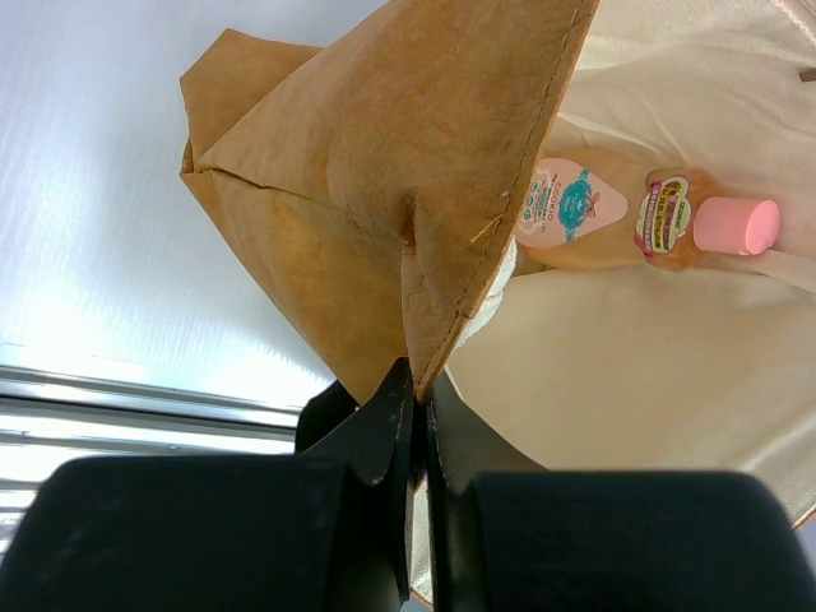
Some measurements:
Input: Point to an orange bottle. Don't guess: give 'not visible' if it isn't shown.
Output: 612,217
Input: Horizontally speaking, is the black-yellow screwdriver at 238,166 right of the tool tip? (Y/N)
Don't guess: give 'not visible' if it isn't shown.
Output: not visible
